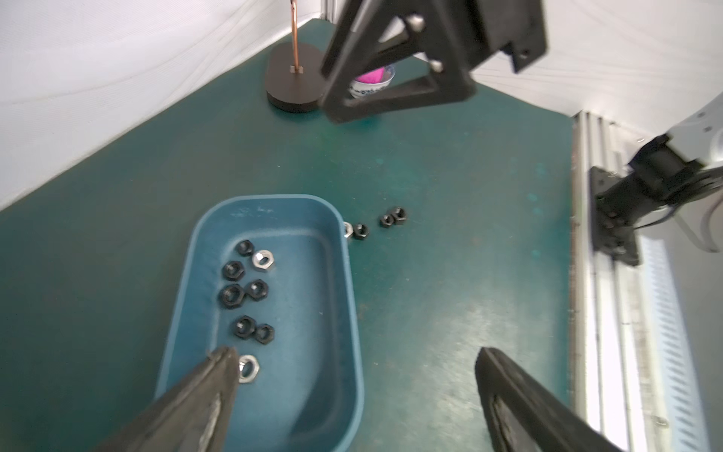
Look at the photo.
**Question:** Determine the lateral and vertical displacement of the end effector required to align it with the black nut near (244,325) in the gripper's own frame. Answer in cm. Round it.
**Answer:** left: 12 centimetres / down: 14 centimetres

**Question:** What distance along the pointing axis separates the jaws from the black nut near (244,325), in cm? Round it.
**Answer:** 14 centimetres

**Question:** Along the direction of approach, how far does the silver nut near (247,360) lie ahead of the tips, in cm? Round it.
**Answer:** 11 centimetres

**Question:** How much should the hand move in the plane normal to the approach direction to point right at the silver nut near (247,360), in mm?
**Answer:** left: 114 millimetres / down: 152 millimetres

